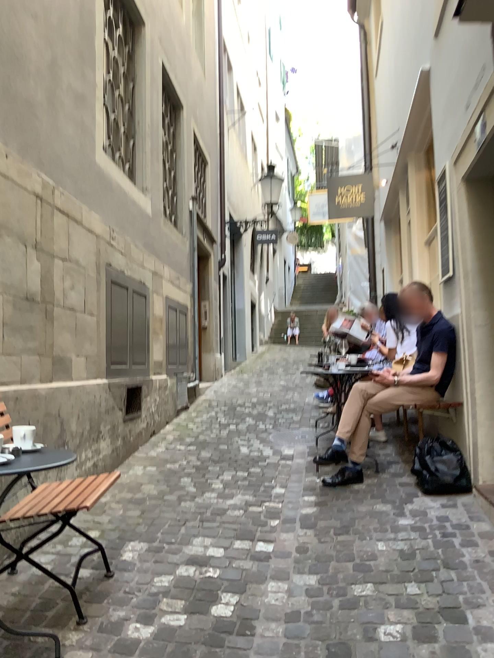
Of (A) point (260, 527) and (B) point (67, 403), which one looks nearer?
(A) point (260, 527)

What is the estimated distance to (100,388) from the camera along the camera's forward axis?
3.97 m

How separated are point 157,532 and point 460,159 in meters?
2.83

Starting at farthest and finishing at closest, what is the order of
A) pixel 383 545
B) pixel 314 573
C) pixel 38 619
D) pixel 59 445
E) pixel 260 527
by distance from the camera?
pixel 59 445 → pixel 260 527 → pixel 383 545 → pixel 314 573 → pixel 38 619

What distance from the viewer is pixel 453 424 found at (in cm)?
379

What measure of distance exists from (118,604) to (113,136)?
3626mm

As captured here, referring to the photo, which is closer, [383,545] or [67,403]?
[383,545]

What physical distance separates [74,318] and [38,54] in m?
1.58

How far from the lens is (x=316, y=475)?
3.88 m

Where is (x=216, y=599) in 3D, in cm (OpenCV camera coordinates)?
(-14, 115, 232)

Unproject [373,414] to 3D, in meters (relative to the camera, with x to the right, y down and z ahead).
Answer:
(0.86, 0.60, 3.78)

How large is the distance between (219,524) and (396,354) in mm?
2362

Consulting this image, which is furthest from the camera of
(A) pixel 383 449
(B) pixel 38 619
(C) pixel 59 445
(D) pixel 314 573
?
(A) pixel 383 449

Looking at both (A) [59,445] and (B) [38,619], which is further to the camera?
(A) [59,445]

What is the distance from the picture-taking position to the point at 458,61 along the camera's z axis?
3373 millimetres

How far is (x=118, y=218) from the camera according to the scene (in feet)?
14.9

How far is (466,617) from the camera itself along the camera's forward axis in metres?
2.08

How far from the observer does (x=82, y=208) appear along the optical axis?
12.1ft

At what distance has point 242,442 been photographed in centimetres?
498

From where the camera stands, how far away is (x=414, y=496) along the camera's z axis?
133 inches

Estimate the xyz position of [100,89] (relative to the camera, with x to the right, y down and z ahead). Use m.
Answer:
(-1.13, -1.81, 4.18)

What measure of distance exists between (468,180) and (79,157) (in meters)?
2.57

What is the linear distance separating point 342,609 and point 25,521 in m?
1.31
